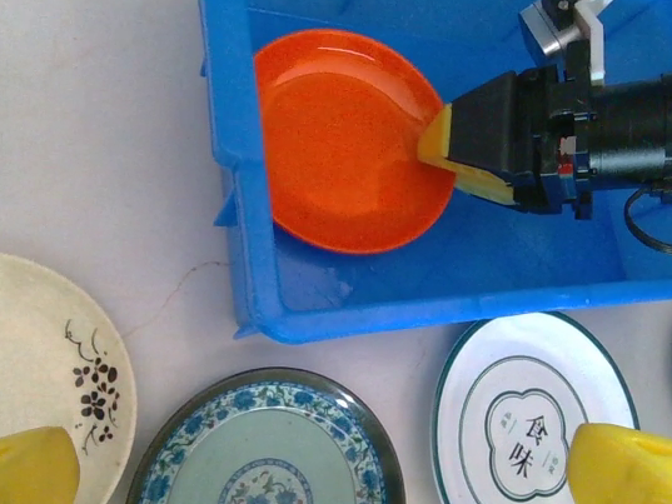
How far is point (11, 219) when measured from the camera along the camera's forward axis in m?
0.246

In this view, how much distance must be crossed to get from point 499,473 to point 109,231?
0.285 meters

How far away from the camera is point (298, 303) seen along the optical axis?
29.3 cm

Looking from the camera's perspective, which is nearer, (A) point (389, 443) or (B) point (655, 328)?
(A) point (389, 443)

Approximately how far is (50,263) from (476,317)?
0.216 meters

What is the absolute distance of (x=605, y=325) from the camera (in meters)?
0.401

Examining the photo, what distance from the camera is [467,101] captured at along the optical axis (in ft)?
0.937

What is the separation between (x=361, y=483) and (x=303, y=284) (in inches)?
4.74

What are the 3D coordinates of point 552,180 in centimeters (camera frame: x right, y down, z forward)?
(11.2, -3.7, 26.1)

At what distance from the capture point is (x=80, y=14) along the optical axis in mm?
289

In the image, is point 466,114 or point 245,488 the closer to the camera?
point 245,488

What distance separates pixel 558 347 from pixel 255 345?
22.5 cm

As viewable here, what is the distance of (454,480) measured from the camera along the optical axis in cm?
30.3

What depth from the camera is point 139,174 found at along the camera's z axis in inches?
10.99

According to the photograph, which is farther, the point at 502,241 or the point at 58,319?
the point at 502,241

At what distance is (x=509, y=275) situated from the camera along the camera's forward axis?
367 millimetres

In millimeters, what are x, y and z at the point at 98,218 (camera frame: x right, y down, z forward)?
(-130, -19, 264)
